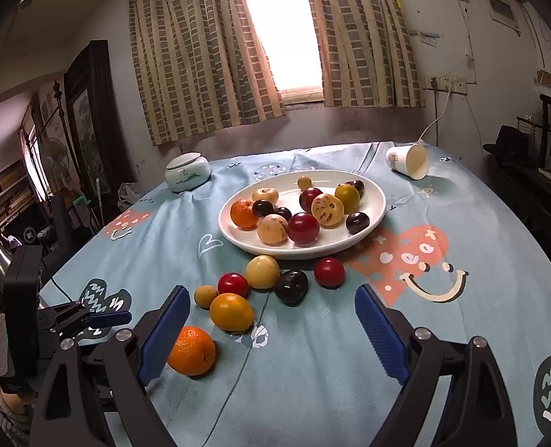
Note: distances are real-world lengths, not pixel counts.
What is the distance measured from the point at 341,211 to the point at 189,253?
0.236 metres

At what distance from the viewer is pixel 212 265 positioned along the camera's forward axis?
28.9 centimetres

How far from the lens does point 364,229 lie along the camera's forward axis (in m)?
0.245

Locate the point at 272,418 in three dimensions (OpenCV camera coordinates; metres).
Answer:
(-0.002, 0.144, 0.122)

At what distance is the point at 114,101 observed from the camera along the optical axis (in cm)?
119.3

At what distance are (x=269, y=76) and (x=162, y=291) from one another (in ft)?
3.413

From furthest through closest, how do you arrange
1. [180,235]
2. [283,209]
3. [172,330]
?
[180,235] > [283,209] > [172,330]

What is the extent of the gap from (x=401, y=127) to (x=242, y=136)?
848 mm

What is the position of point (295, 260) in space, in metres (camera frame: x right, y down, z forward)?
(0.024, 0.045, 0.268)

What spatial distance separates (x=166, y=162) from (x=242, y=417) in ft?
5.160

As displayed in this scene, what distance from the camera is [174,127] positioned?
1.136 metres

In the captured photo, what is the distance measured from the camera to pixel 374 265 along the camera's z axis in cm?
23.6

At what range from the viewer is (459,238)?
0.222 m

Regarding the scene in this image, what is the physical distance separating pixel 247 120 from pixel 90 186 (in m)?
1.502

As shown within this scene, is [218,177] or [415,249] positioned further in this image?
[218,177]

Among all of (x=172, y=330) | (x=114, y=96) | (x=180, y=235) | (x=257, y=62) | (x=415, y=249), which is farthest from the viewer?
(x=114, y=96)

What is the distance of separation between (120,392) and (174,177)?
0.611 meters

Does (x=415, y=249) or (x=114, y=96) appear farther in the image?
(x=114, y=96)

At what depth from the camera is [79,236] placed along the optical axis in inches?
80.34

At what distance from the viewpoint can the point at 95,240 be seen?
0.441 m

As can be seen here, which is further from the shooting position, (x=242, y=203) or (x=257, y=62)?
(x=257, y=62)

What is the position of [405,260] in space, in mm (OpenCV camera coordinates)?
(148, 41, 227)

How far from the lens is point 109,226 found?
49.0 centimetres
